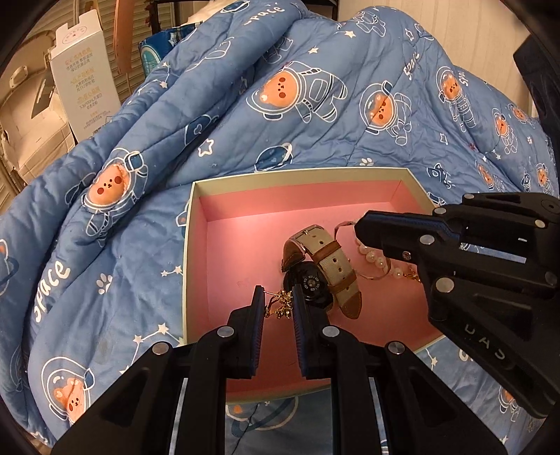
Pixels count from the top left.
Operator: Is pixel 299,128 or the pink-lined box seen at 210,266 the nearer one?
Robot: the pink-lined box seen at 210,266
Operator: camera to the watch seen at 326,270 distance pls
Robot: 10.8 centimetres
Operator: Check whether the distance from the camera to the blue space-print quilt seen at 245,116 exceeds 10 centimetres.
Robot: yes
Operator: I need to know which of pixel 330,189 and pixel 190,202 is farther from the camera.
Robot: pixel 330,189
